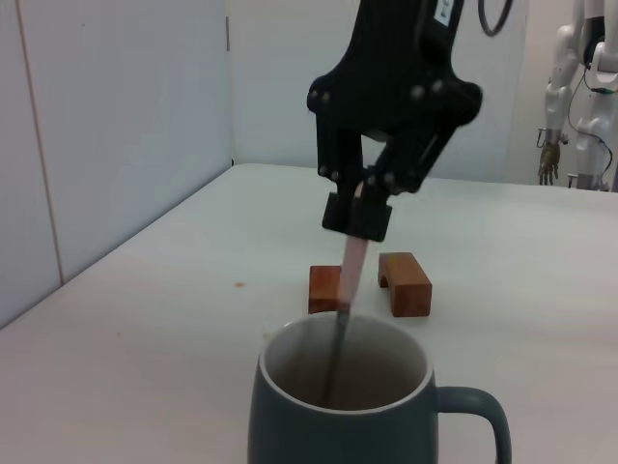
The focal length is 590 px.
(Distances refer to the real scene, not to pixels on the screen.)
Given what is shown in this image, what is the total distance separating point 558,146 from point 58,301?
7.442ft

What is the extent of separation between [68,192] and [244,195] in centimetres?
26.3

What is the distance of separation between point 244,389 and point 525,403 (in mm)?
181

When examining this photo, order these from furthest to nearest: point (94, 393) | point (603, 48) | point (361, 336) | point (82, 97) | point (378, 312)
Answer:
point (603, 48) → point (82, 97) → point (378, 312) → point (94, 393) → point (361, 336)

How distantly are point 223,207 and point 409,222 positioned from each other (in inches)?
8.78

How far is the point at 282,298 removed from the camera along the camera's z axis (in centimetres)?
50.3

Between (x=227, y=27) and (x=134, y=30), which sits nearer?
(x=134, y=30)

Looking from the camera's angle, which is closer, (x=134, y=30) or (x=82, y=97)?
(x=82, y=97)

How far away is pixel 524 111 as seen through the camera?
2.391m

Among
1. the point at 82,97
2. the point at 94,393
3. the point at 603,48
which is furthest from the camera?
the point at 603,48

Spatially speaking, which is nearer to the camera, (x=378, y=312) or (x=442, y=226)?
(x=378, y=312)

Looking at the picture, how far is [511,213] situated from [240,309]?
368mm

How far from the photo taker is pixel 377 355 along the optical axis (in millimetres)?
302

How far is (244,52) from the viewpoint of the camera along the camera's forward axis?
831mm

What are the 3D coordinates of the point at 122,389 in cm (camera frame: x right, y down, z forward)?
(-11.9, 10.2, 39.2)

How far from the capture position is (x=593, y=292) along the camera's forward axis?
1.678 ft

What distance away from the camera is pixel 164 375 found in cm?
40.5

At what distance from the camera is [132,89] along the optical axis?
608 mm

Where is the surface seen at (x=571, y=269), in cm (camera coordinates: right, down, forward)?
(25.0, 3.2, 55.4)

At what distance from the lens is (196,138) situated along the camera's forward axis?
76.1 centimetres

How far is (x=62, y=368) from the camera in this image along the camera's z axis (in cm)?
41.2

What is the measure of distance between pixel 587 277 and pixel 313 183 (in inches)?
14.70

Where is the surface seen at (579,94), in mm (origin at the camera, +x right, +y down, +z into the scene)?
(1044, -529, 2238)
